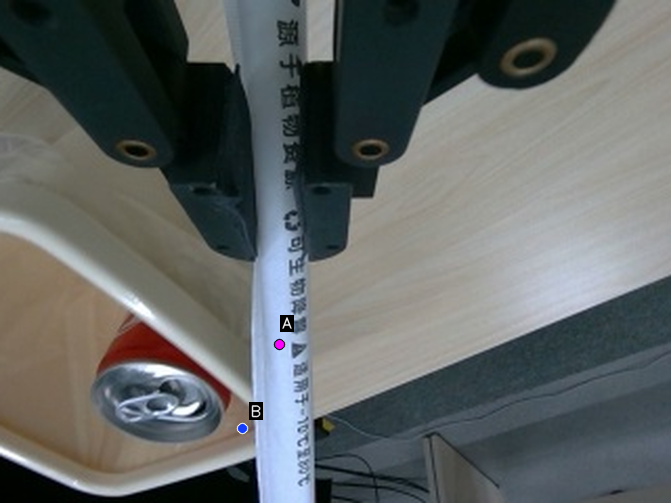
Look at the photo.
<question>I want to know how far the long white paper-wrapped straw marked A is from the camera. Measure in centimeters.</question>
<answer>The camera sees the long white paper-wrapped straw marked A at a depth of 11.6 cm.</answer>
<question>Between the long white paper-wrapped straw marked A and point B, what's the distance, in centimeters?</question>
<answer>The straight-line distance between the long white paper-wrapped straw marked A and point B is 12.7 cm.</answer>
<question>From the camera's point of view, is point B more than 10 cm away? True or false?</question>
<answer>True</answer>
